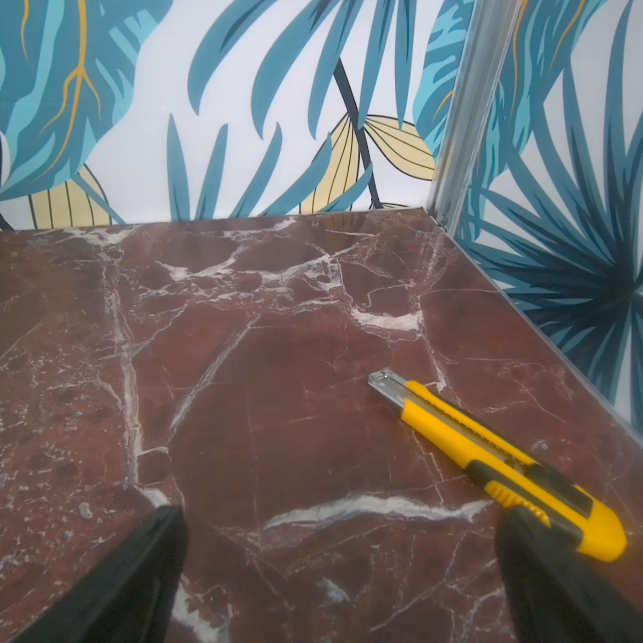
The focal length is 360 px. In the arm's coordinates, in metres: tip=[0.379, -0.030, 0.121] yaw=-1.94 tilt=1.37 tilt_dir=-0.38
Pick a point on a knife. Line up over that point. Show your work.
Knife: at (495, 457)
Going straight down, the gripper lands at: (321, 639)
Error right in the picture: about 0.099 m
Error up in the picture: about 0.078 m
Picture right, in the arm's axes = (cos(yaw), sin(yaw)) = (cos(-1.94), sin(-1.94)) = (-0.361, -0.933)
Picture up, in the arm's axes = (-sin(yaw), cos(yaw)) = (0.933, -0.361)
Move = error right * picture right + error up * picture up = 0.099 * (-0.361, -0.933) + 0.078 * (0.933, -0.361) = (0.037, -0.121) m
Goal = tip + move = (0.379, -0.030) + (0.037, -0.121) = (0.416, -0.151) m
Distance to move = sqrt(0.037^2 + (-0.121)^2) = 0.127 m
Already lined up (within 0.02 m)? 0.127 >= 0.02, so no
